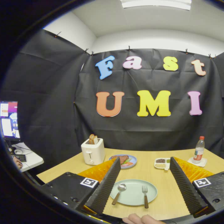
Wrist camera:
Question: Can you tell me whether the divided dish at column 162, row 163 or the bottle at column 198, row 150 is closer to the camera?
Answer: the bottle

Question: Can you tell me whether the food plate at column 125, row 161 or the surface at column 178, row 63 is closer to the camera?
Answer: the food plate at column 125, row 161

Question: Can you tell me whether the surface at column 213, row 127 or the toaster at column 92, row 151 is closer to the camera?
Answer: the toaster at column 92, row 151

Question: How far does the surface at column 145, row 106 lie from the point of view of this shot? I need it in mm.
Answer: 994 millimeters

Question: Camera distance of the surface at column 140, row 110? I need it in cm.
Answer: 100.7 centimeters

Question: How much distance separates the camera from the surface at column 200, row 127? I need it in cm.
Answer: 74.7 centimeters

